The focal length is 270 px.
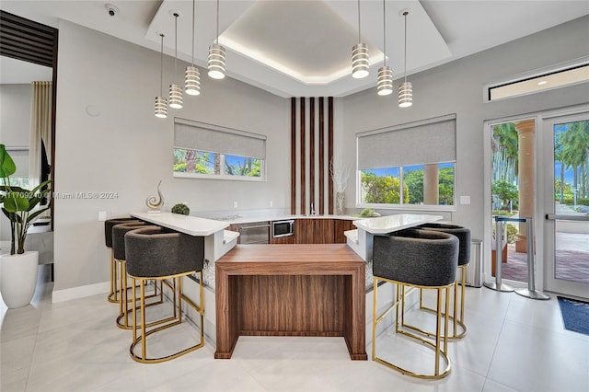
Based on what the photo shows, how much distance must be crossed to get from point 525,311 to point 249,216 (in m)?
4.04

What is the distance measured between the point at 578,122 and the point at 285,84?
397 centimetres

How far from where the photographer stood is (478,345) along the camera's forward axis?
220cm

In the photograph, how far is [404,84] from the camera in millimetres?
2488

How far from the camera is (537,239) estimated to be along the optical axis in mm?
3406

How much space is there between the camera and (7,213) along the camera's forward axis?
3059 mm

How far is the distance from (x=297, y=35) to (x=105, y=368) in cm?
408

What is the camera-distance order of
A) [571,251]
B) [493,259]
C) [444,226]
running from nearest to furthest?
1. [444,226]
2. [571,251]
3. [493,259]

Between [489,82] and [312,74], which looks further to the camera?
[312,74]

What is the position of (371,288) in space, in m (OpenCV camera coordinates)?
(0.65, 0.78, 2.27)

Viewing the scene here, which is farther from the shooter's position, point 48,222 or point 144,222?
point 48,222

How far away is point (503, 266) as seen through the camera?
3.75 m

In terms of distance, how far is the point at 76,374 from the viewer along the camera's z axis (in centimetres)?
185

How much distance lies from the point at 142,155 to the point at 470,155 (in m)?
4.68

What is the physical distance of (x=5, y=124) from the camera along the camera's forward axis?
16.1 feet

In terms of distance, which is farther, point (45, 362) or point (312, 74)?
point (312, 74)

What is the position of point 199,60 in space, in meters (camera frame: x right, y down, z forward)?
(-1.42, -2.02, 4.00)

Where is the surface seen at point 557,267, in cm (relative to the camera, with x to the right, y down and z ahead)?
(322, 88, 330)

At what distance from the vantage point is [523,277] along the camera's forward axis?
141 inches

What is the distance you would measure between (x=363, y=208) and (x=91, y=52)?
478 centimetres

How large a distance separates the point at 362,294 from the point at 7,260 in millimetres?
3707

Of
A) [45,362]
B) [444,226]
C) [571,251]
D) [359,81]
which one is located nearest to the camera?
[45,362]

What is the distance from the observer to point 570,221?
3203 mm
